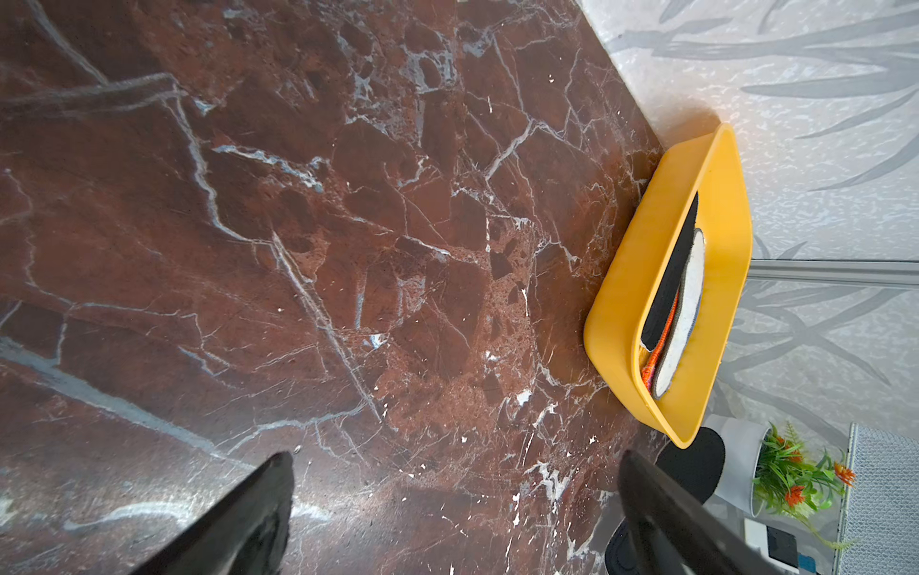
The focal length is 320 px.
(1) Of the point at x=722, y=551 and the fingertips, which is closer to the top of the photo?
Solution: The fingertips.
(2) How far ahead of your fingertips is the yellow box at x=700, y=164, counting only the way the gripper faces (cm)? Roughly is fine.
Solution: ~33 cm.
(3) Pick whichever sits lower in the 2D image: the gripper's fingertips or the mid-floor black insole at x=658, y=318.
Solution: The gripper's fingertips.
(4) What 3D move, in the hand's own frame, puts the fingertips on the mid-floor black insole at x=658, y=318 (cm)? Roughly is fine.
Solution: Right 25 cm, down 13 cm, forward 28 cm.
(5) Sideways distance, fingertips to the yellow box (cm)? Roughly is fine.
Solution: Right 28 cm.
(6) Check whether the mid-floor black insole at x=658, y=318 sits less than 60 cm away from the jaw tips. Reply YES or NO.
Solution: YES.
